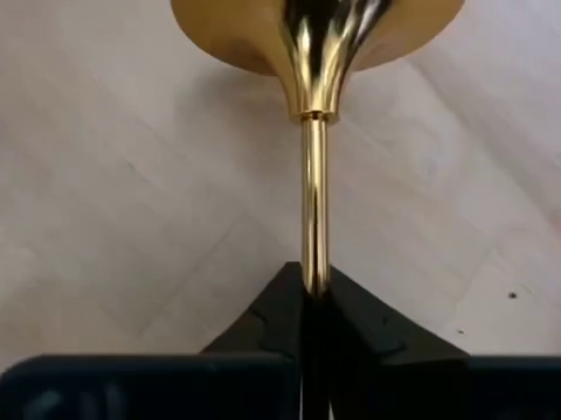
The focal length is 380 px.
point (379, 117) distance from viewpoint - 130 millimetres
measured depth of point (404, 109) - 133 millimetres
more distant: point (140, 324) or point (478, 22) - point (478, 22)
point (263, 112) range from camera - 120 millimetres
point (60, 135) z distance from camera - 105 millimetres
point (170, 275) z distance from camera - 104 millimetres
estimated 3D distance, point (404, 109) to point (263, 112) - 51 millimetres
